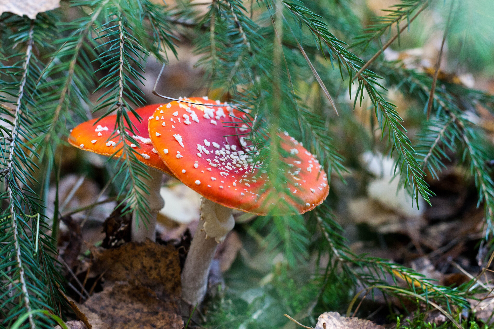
Range to the dead leaf fragment located at <142, 266>, in cm? Answer in a sentence. Answer: Measured from the camera, the dead leaf fragment located at <142, 266> is 27.2 centimetres away.
How much jaw opening does the mushroom stalk base located at <204, 250> require, in cm? Answer in a sentence. Answer: In reality, the mushroom stalk base located at <204, 250> is 1.8 centimetres wide.
Ignore everything else; how wide is the brown twig located at <389, 43>, in cm? Answer in a sentence. Answer: For the brown twig located at <389, 43>, the width is 0.2 centimetres.
Which is nearer in depth, the fly agaric mushroom located at <224, 177> or the mushroom stalk base located at <204, 250>? Answer in a sentence. Answer: From the camera's viewpoint, the closer of the fly agaric mushroom located at <224, 177> and the mushroom stalk base located at <204, 250> is the fly agaric mushroom.
How far into the scene is the brown twig located at <389, 43>, counting from the camera, in cm? Answer in a sentence. Answer: The image puts the brown twig located at <389, 43> at a depth of 22.4 centimetres.
